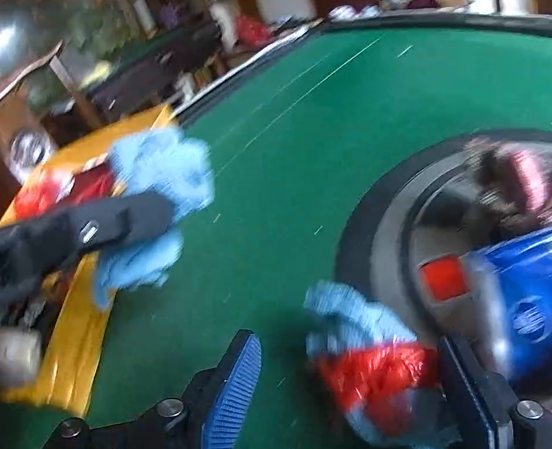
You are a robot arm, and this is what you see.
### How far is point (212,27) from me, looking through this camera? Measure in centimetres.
about 178.9 centimetres

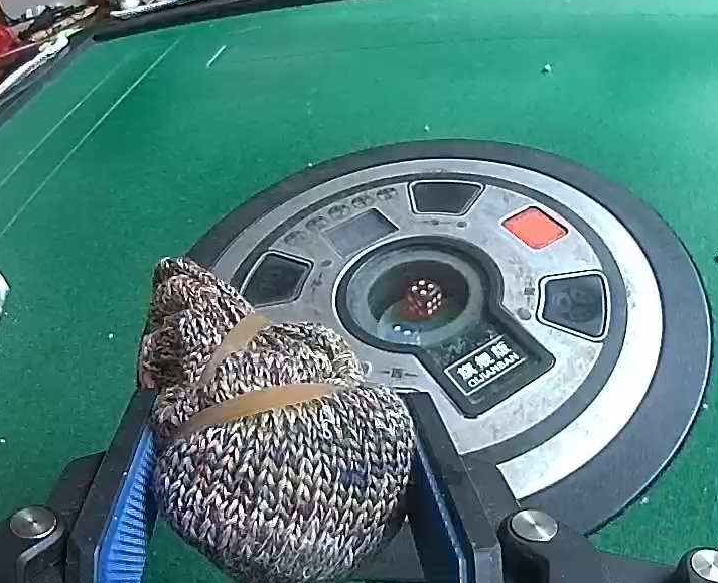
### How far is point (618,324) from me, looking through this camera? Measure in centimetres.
about 21.9 centimetres

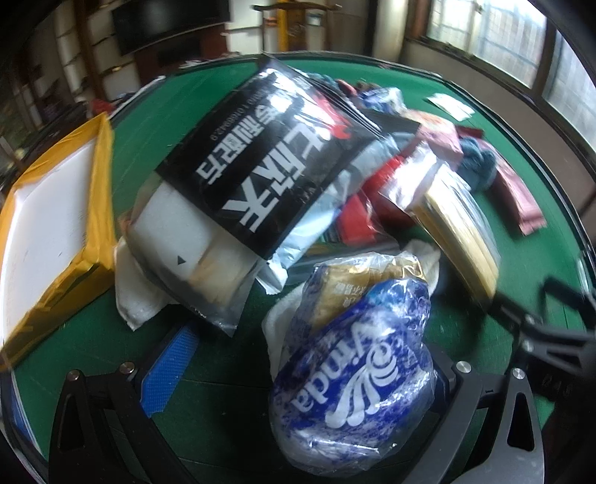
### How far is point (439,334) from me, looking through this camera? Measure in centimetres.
about 11.1 centimetres

